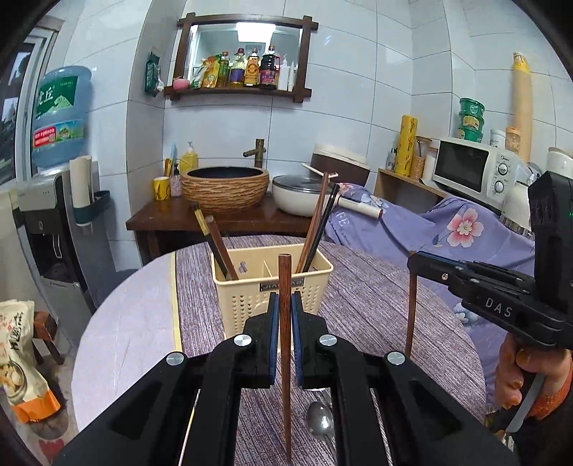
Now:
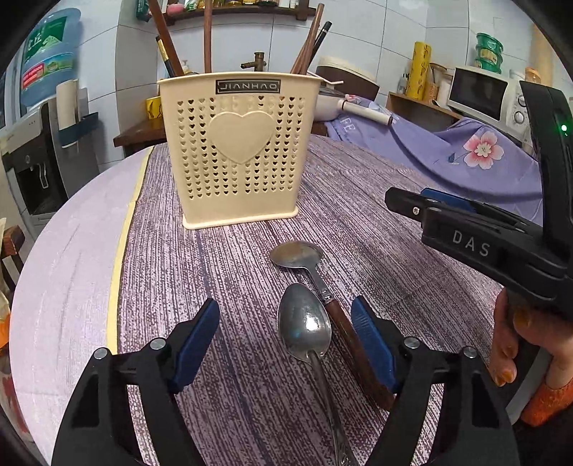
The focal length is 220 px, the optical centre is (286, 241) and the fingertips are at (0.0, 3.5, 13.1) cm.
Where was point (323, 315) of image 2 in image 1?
[331, 418]
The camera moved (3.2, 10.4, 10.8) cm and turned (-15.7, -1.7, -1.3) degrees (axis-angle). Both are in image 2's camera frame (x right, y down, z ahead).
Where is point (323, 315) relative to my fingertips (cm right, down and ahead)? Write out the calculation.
Match in image 1: (331, 418)
Lens distortion: too large to triangulate
Estimated depth: about 14.1 cm
Right of the camera: about 2.5 cm
Down from the camera: about 5.0 cm
Offset = (right, down, depth) - fingertips = (2.5, 5.0, 14.1) - (0.0, 3.5, 13.1) = (2.5, 1.5, 1.0) cm
Between the fingers? maybe
